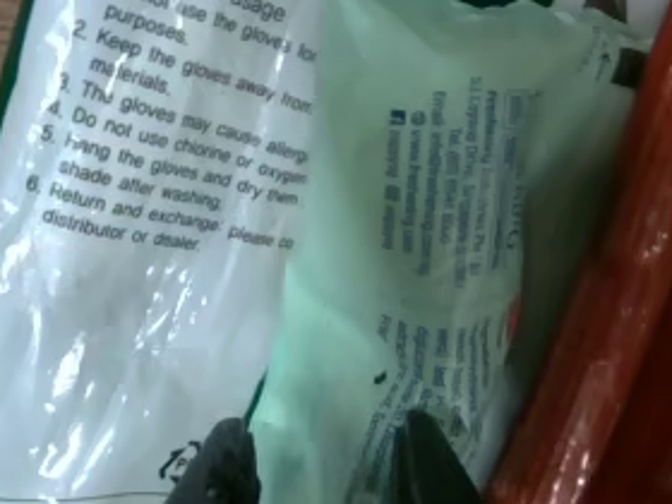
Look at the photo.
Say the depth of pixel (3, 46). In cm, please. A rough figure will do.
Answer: about 11cm
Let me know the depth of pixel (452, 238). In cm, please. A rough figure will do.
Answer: about 10cm
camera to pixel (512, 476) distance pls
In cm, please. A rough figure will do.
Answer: about 11cm
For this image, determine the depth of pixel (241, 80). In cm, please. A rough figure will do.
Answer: about 11cm
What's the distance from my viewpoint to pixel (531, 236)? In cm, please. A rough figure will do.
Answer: about 10cm
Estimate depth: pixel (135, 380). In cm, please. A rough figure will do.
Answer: about 12cm
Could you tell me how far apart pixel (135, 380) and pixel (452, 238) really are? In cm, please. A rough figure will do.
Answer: about 6cm
